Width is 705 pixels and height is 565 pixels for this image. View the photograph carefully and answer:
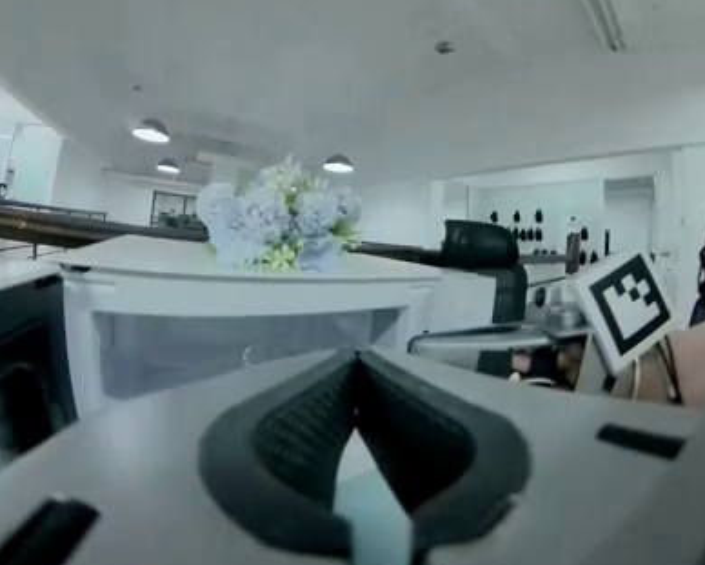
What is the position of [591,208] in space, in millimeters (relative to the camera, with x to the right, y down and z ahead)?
(4004, -1024, 3565)

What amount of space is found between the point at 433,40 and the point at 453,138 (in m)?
1.520

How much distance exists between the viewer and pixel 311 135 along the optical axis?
5.293m

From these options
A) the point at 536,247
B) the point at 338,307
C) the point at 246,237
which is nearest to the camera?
the point at 246,237

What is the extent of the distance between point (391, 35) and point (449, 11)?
2.581 feet

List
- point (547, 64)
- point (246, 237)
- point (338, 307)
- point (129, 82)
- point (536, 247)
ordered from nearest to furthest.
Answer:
point (246, 237)
point (338, 307)
point (547, 64)
point (129, 82)
point (536, 247)

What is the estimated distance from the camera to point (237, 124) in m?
4.825

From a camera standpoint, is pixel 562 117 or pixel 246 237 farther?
pixel 562 117

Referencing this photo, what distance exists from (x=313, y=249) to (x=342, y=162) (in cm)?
443.6

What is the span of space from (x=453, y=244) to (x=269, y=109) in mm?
4954

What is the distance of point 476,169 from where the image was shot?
340.7 cm

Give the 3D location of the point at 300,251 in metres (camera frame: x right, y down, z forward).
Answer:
(-0.044, -0.026, 0.232)

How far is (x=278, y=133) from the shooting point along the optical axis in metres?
5.233

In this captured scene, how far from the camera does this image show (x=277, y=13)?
2106 mm

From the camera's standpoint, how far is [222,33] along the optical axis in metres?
2.351

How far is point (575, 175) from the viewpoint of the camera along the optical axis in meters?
3.598

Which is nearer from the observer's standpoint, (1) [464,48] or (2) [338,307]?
(2) [338,307]

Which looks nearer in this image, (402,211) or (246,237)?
(246,237)

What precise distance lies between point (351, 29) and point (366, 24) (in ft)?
0.666

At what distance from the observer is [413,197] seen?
4807 millimetres

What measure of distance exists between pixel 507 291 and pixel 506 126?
3195 millimetres

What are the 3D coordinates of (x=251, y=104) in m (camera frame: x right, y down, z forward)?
(-1.904, -3.155, 4.122)

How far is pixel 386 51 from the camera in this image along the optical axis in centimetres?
273.2
